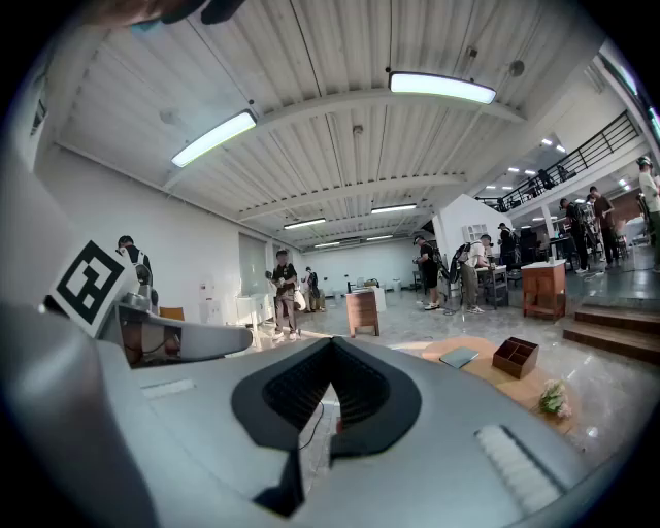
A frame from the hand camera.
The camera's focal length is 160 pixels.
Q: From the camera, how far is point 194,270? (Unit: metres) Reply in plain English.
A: I'd estimate 2.33 m.
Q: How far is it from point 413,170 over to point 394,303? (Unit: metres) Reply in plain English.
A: Best guess: 3.50 m.
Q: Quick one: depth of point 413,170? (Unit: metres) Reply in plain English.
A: 2.55 m or so.
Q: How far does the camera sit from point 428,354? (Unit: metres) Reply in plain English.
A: Maybe 0.83 m.
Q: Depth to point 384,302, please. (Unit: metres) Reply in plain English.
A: Its depth is about 3.79 m.
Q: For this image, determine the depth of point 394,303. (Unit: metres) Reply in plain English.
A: The camera is 4.33 m from point 394,303.
